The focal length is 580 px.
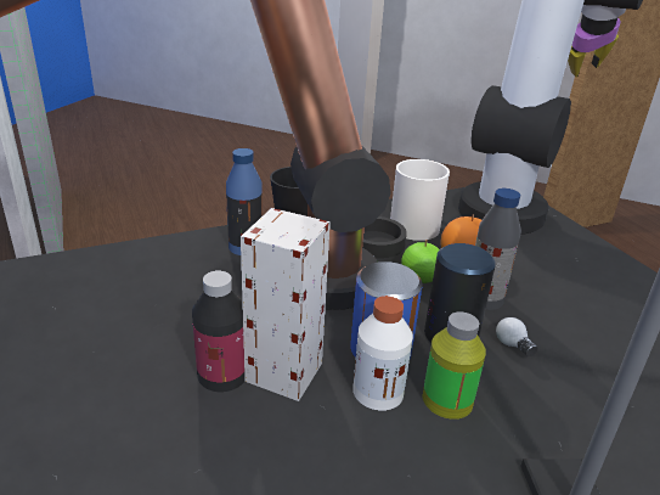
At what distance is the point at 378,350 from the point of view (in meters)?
0.604

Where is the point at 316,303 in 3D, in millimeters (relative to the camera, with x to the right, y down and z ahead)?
(-15, 60, 624)

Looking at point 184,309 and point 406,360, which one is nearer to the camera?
point 406,360

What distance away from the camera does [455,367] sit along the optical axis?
0.607m

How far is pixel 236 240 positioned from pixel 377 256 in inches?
8.62

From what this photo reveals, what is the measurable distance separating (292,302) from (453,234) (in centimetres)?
36.7

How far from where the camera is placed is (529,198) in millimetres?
1004

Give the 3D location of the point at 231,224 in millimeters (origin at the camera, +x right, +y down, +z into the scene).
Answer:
(-150, -35, 874)

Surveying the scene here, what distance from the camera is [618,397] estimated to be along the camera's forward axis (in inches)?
18.65

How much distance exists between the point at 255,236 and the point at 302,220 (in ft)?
0.186

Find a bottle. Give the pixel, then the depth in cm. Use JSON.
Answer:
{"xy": [455, 367], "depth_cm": 60.7}

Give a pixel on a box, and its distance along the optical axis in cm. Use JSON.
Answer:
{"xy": [283, 301], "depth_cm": 58.5}

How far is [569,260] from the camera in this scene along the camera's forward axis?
93.4 centimetres

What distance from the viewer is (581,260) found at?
0.936 metres

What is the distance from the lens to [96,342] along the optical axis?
2.320 feet

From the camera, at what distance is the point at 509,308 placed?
820 millimetres

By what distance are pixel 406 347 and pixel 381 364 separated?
32 mm

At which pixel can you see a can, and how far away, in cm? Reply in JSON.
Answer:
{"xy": [458, 285], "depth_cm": 68.0}
